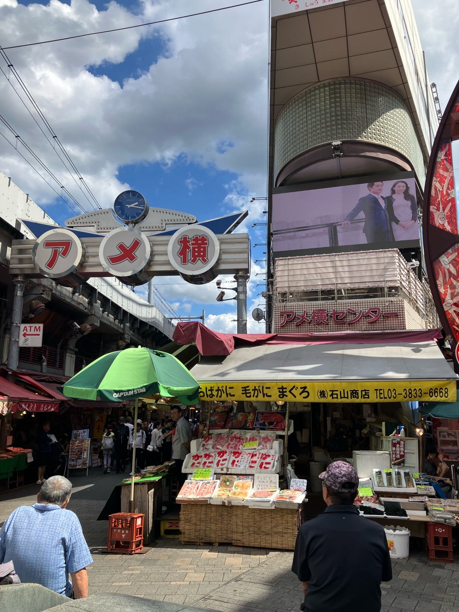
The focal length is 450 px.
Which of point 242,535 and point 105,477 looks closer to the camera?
point 242,535

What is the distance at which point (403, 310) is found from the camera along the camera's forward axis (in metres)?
11.3

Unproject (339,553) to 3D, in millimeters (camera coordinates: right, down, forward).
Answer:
(611, 1372, 2508)

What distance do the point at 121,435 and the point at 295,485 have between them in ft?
29.4

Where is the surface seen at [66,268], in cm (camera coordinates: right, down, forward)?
(-532, -122, 1473)

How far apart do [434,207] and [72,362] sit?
16961 mm

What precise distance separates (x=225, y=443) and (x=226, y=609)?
11.5ft

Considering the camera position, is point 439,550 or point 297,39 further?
point 297,39

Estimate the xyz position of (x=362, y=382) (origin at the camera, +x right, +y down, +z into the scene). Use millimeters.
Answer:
(2241, 1287, 7637)

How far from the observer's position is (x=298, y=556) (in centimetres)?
271

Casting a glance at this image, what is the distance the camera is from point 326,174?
18734 mm

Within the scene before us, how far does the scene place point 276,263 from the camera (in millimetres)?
12898

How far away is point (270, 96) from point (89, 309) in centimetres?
1233

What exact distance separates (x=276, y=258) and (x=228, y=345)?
4.21 metres

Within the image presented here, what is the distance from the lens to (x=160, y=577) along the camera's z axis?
573cm

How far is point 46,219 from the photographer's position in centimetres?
1758

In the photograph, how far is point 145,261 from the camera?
14742 millimetres

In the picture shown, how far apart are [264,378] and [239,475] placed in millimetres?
1712

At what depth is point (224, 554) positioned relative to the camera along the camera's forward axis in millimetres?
6684

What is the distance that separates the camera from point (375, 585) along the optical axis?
2506 mm

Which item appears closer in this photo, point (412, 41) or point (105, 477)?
point (105, 477)

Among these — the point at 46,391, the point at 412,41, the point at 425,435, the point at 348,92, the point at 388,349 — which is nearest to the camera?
the point at 388,349

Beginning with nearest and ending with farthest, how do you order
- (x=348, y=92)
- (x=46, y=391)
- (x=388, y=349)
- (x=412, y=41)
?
(x=388, y=349), (x=46, y=391), (x=348, y=92), (x=412, y=41)
